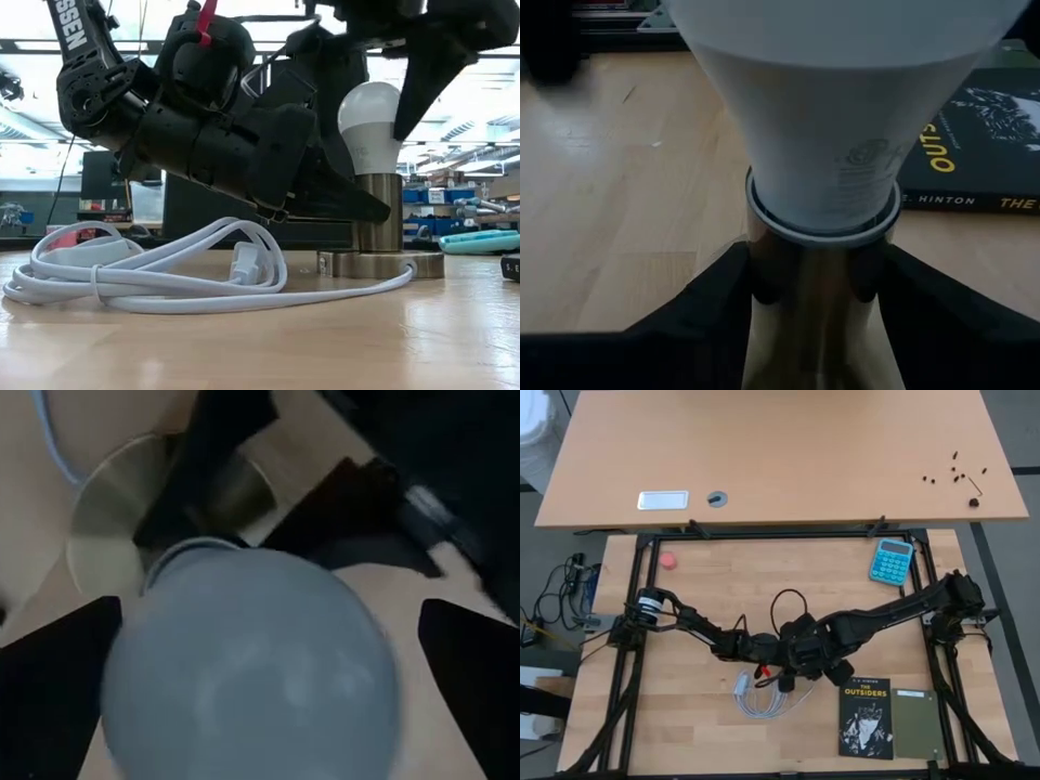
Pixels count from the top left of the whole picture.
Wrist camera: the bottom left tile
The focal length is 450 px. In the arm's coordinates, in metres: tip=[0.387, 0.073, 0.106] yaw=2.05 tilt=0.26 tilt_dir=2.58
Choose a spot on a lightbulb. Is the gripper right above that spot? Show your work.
Lightbulb: at (249, 658)
Going straight down, the gripper lands at: (266, 613)
Offset right in the image ≈ -0.014 m
Offset up in the image ≈ 0.006 m (measured in the arm's xy plane; from this camera angle, the point appears below the landing spot)
Image right, in the arm's axes = (cos(yaw), sin(yaw)) = (cos(2.05), sin(2.05)) = (-0.461, 0.887)
Image up, in the arm's axes = (-sin(yaw), cos(yaw)) = (-0.887, -0.461)
Move = offset right × image right + offset up × image up = -0.014 × (-0.461, 0.887) + 0.006 × (-0.887, -0.461) = (0.001, -0.015) m
New position = tip + move = (0.387, 0.073) + (0.001, -0.015) = (0.388, 0.058) m
Length of the move = √(0.001² + (-0.015)²) = 0.015 m
Lined up (within 0.02 m)? 0.015 < 0.02, so yes
